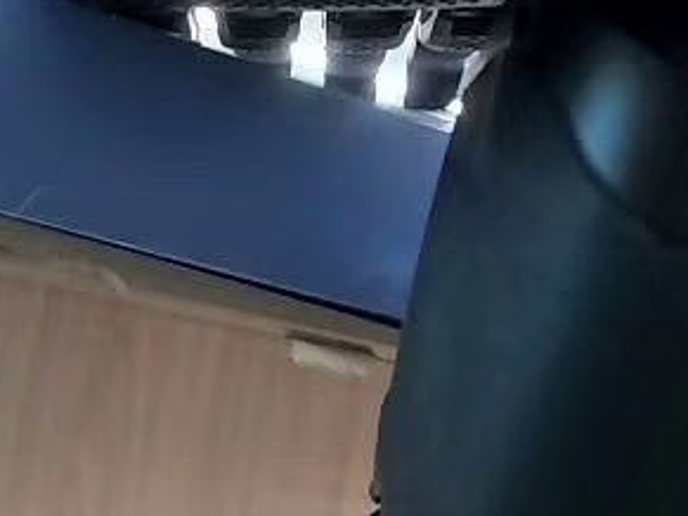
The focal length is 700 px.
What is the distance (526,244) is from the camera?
5.5 centimetres

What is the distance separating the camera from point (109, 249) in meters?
0.096

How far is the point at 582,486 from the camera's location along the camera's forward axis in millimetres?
55

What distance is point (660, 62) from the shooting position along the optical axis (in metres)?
0.046

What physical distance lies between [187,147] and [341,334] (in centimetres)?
3.8

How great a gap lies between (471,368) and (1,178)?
0.213 feet

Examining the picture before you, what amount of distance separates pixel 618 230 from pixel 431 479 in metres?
0.029

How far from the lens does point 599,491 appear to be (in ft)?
0.181

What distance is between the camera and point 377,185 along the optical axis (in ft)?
0.338

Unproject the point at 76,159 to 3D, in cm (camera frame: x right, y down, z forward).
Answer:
(-3.5, -1.3, 9.1)

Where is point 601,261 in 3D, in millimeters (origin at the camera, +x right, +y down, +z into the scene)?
(18, 0, 50)

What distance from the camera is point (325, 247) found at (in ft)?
0.333

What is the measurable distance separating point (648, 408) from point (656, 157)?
0.018m

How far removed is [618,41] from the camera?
0.156 feet

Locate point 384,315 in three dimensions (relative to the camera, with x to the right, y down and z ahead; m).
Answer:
(0.006, 0.008, 0.107)

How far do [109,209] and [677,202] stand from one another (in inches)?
2.75

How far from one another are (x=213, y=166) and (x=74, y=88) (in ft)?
0.069

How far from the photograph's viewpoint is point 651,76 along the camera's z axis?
0.151 ft
